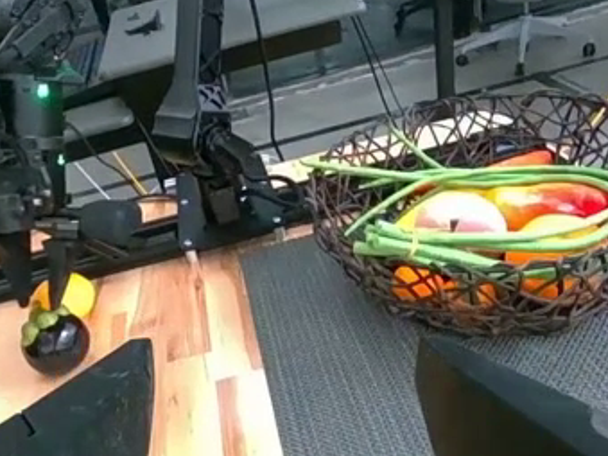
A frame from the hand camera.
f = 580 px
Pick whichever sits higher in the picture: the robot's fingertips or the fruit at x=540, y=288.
The fruit at x=540, y=288.

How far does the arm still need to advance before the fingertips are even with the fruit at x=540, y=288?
Approx. 28.1 cm.

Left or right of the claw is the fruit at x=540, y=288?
Right.

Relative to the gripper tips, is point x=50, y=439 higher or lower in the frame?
Lower.

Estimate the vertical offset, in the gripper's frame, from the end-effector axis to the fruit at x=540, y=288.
Down 10.6 cm.

